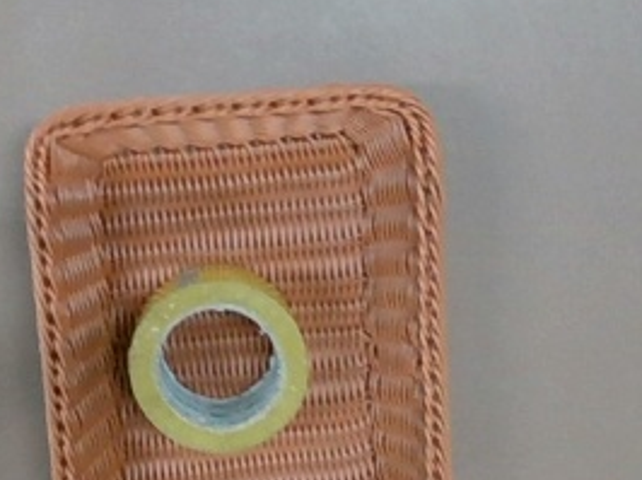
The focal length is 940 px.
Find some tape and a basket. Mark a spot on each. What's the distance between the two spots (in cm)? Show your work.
Tape: pixel (206, 423), depth ~ 59.3 cm
Basket: pixel (307, 186), depth ~ 61.0 cm
Gap in the image plane ~ 16.4 cm
Depth gap = 61.0 - 59.3 = 1.7 cm
Distance = sqrt(gap in the image plane**2 + depth gap**2) = sqrt(16.4**2 + 1.7**2) = 16.5 cm
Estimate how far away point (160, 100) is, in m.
0.55
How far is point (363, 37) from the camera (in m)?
0.60
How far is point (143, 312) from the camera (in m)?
0.62
